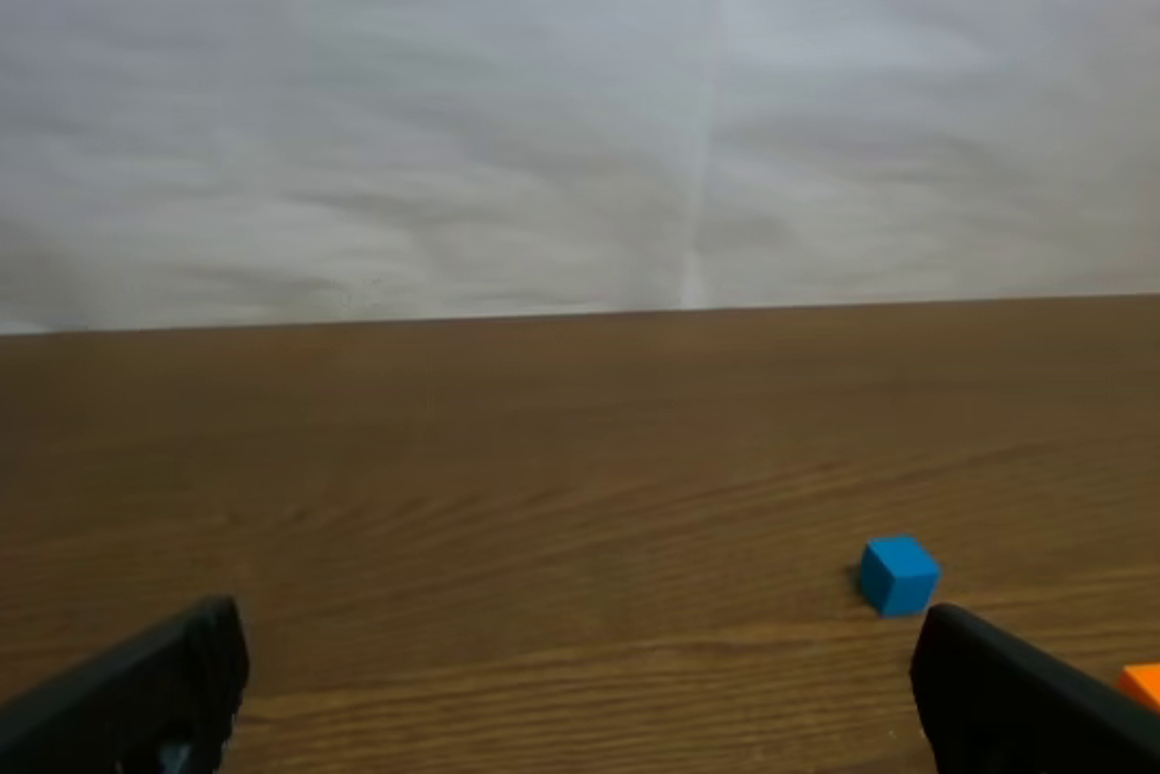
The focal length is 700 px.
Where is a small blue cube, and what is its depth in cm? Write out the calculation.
Position in the image: (899, 570)
Endpoints: (900, 536), (900, 613)
Size in pixels = 613 - 536 = 77 px
Real size ≈ 3.8 cm
Distance = focal length · real size / size in pixels = 700 · 3.8 / 77 = 34.5 cm
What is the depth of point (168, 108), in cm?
51.6
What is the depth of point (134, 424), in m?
0.463
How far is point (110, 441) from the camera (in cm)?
44.4
